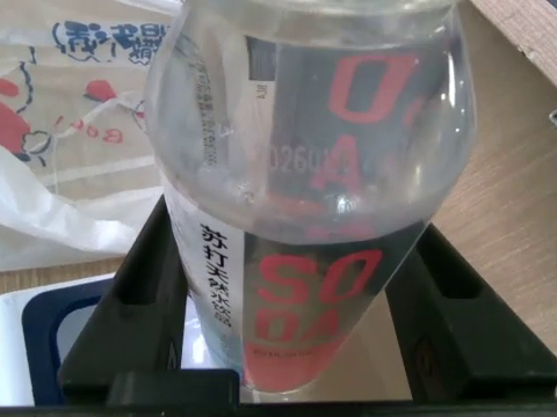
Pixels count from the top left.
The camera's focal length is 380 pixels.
Say how far point (x=108, y=180) is from point (x=89, y=29). In cm, please. about 12.4cm
Which one's nearer, point (x=11, y=103) or point (x=5, y=199)? point (x=5, y=199)
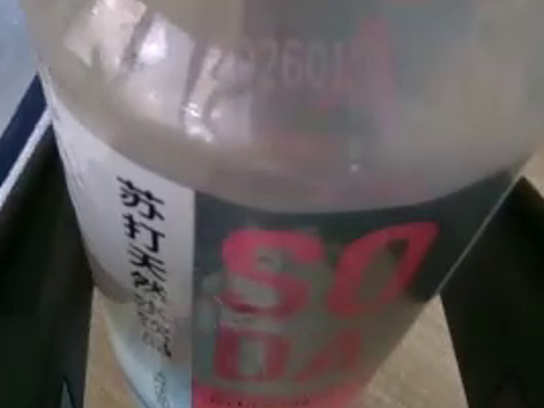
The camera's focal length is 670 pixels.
Say how far point (x=406, y=364) is from point (x=23, y=60). In cm, please. about 15.8cm
